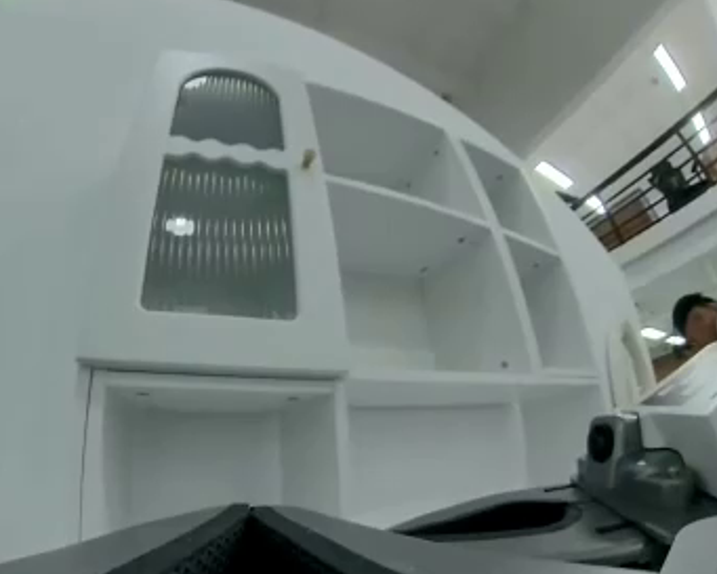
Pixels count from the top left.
how far away is point (x=448, y=276) from the camera in this shot
[centimetres] Round it. Use a full sentence. From the viewpoint of this photo, point (x=448, y=276) is 78 centimetres away.
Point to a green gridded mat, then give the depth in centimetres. I don't see a green gridded mat.
Any cabinet door in view? yes
